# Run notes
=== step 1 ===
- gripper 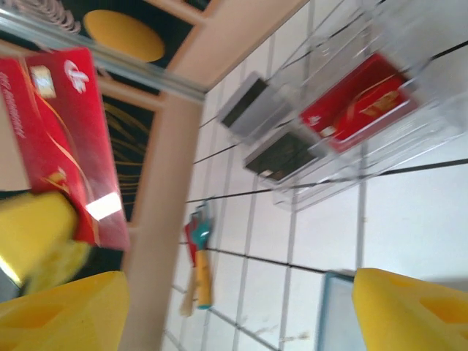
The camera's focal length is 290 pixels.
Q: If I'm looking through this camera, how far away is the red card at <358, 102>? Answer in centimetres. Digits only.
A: 24.6
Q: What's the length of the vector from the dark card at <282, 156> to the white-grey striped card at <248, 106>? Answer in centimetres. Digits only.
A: 6.8
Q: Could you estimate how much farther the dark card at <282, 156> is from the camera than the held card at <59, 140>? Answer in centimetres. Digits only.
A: 20.0
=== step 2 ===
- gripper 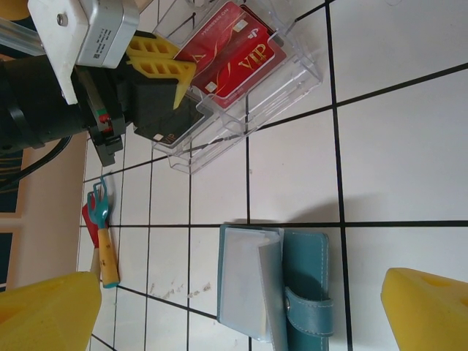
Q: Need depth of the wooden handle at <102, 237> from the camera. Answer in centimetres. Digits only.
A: 50.0
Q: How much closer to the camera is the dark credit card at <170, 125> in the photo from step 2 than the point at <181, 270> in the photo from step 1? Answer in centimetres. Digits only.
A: 32.9
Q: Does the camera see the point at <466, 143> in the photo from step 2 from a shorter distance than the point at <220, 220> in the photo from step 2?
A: yes
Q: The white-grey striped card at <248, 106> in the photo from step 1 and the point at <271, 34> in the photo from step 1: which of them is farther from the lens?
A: point at <271, 34> in the photo from step 1
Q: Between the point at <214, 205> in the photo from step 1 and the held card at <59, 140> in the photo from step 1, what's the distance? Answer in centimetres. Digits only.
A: 46.5
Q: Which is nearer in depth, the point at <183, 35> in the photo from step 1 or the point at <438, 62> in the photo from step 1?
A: point at <438, 62> in the photo from step 1
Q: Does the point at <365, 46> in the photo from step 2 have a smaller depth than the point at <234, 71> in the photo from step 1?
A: yes
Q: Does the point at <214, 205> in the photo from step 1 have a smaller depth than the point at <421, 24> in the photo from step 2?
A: no
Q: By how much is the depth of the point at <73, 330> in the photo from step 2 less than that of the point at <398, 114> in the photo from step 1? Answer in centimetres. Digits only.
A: 15.8
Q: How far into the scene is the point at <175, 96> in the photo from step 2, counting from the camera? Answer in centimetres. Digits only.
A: 23.6
